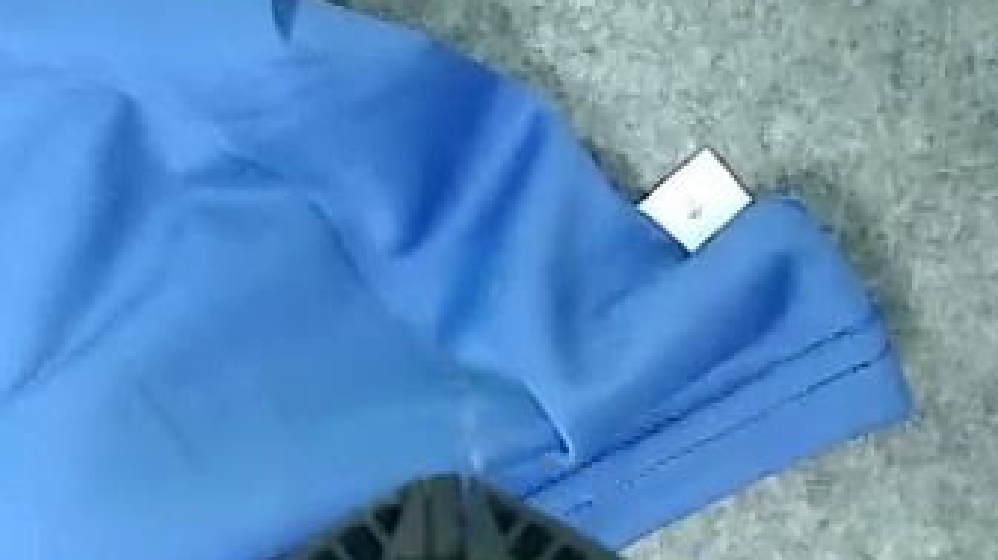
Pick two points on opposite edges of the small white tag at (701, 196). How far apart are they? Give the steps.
Actual size: about 1.6 cm
Edges: (666, 232), (729, 169)
Size in pixels = sqrt((729 - 666)^2 + (232 - 169)^2) = 89 px
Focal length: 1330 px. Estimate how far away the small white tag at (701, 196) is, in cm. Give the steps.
Distance from the camera = focal length * actual size / size in pixels = 1330 * 1.6 / 89 = 23.9 cm
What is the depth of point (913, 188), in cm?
23.9
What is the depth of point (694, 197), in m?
0.24
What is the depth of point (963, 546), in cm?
24.5
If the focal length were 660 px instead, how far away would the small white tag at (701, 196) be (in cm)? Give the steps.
Distance from the camera = focal length * actual size / size in pixels = 660 * 1.6 / 89 = 11.9 cm
